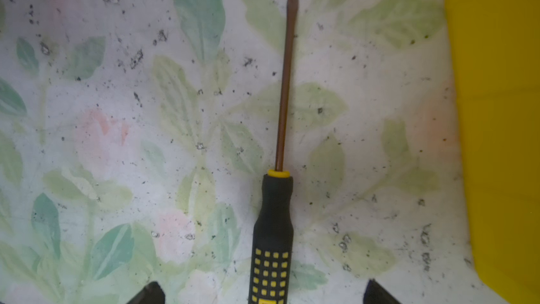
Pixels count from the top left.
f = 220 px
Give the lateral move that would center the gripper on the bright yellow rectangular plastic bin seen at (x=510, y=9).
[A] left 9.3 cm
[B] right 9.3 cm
B
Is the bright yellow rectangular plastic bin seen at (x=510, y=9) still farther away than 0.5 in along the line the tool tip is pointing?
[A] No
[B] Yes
B
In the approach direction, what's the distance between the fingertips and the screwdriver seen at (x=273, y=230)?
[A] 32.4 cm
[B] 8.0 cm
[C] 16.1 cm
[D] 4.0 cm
D
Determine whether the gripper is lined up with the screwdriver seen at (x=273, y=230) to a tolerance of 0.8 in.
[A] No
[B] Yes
B
